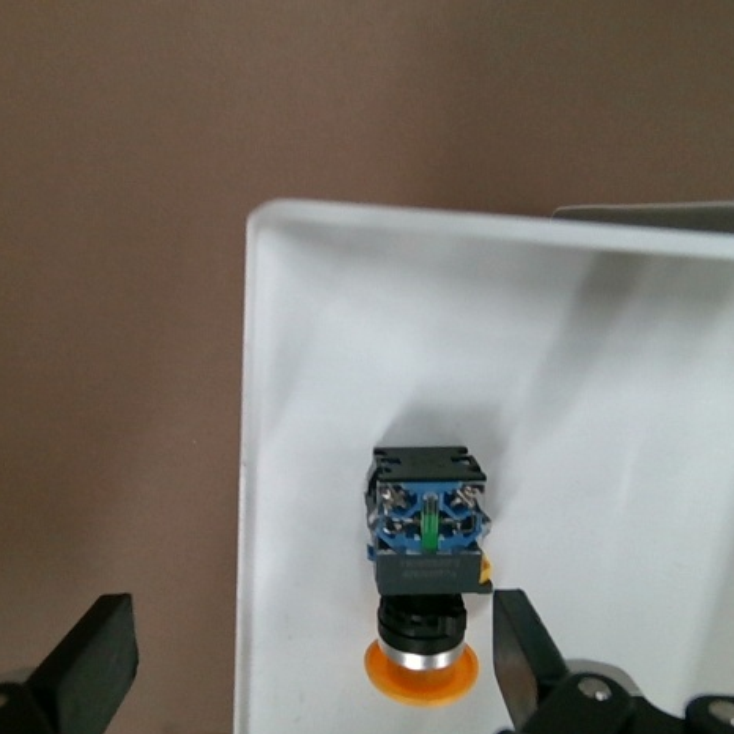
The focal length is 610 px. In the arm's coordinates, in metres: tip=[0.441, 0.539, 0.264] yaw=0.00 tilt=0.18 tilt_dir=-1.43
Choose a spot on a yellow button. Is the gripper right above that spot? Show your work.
Yellow button: at (427, 563)
Spot straight below the gripper: (318, 504)
Error right in the image ~ 0.034 m
Error up in the image ~ -0.005 m
Image right, in the arm's axes = (cos(yaw), sin(yaw)) = (cos(0.00), sin(0.00)) = (1.000, 0.000)
Image up, in the arm's axes = (-sin(yaw), cos(yaw)) = (0.000, 1.000)
Move = error right * image right + error up * image up = 0.034 * (1.000, 0.000) + (-0.005) * (0.000, 1.000) = (0.034, -0.005) m
Target = tip + move = (0.441, 0.539) + (0.034, -0.005) = (0.475, 0.534) m
Distance to move = sqrt(0.034**2 + (-0.005)**2) = 0.034 m
Lined up (within 0.02 m)? 0.034 >= 0.02, so no
